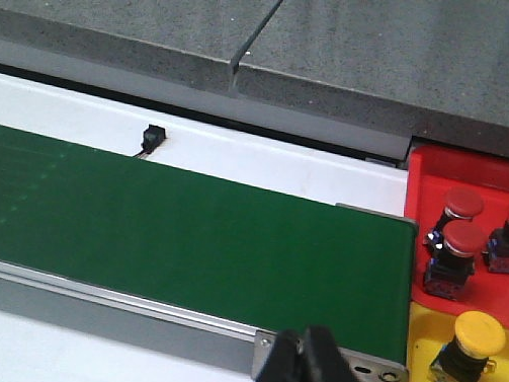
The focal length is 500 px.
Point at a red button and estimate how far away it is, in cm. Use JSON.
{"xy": [462, 202], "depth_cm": 47.3}
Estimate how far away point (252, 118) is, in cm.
64.2
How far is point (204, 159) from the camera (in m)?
0.60
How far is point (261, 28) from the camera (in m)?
0.65
